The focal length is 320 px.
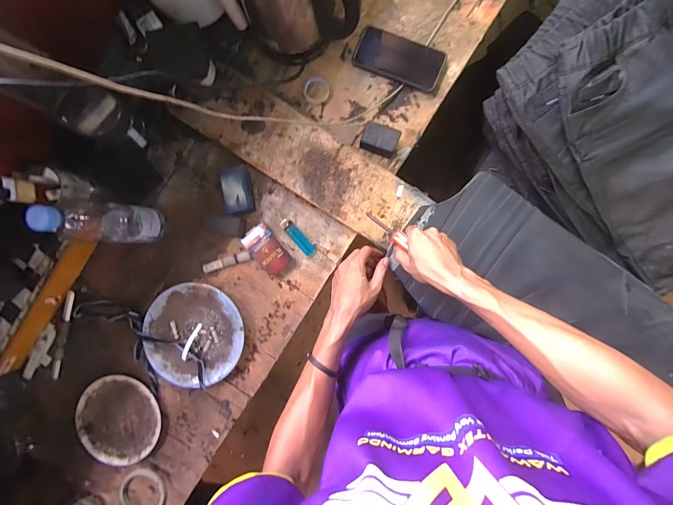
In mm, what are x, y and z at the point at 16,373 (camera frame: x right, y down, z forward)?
(-640, 242, 637)

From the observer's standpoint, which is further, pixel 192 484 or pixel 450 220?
pixel 192 484

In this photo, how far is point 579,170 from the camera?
0.589m

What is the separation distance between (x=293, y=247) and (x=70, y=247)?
1.377 ft

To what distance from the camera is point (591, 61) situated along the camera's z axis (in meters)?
0.505

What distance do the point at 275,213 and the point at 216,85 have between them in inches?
10.08

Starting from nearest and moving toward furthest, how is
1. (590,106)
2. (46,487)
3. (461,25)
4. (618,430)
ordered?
1. (618,430)
2. (590,106)
3. (461,25)
4. (46,487)

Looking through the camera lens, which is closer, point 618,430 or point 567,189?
point 618,430

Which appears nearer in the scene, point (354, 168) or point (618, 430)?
point (618, 430)

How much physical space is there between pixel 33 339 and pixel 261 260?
492 millimetres

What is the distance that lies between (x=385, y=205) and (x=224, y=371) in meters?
0.433

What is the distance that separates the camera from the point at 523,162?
0.653m

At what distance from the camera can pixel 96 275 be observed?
63.7cm

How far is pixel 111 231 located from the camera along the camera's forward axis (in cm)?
50.9

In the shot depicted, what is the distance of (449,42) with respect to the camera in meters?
0.592

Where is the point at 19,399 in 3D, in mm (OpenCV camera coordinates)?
(-622, 289, 624)

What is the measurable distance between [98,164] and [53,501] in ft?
2.306

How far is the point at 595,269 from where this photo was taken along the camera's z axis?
0.539 meters

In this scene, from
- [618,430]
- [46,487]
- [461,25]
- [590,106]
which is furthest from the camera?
[46,487]

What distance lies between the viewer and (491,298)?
0.403m

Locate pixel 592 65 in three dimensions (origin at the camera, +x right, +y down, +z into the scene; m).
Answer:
(0.408, -0.298, 0.507)

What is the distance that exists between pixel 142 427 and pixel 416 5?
3.167 feet

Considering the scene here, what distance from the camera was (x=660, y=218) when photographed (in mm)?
604
